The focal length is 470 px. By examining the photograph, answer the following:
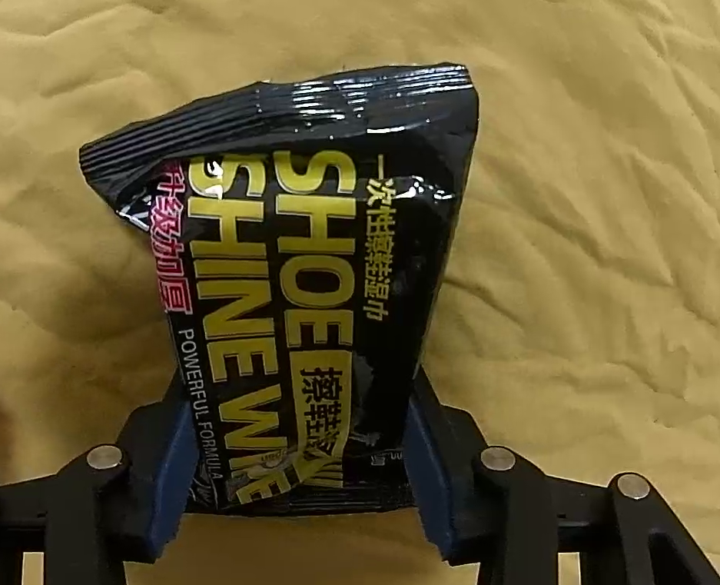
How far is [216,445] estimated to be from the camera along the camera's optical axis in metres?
0.097

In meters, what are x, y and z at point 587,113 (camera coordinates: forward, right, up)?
(0.104, 0.059, 0.043)

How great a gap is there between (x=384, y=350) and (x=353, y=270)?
0.019 m

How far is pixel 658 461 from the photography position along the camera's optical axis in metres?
0.133

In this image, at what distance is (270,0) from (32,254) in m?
0.092

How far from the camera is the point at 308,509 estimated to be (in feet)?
0.378

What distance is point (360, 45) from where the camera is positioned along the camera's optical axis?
3.86 inches

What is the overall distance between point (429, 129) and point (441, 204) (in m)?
0.012

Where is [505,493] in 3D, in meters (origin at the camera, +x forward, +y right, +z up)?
(0.071, 0.025, -0.033)

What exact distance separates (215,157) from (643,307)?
0.384 feet

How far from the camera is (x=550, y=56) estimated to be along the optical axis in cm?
10.0

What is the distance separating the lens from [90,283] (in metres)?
0.109

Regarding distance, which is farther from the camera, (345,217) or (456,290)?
(456,290)

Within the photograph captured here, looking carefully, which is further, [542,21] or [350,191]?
[542,21]

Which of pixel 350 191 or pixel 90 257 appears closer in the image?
pixel 350 191

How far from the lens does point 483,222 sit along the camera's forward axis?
110 mm

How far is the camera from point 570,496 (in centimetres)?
7.4

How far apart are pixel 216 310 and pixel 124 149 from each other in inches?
1.27

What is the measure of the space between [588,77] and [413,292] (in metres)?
0.075

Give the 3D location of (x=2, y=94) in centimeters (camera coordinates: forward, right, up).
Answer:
(9.5, -9.9, 5.4)

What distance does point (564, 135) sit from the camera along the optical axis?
0.105 m
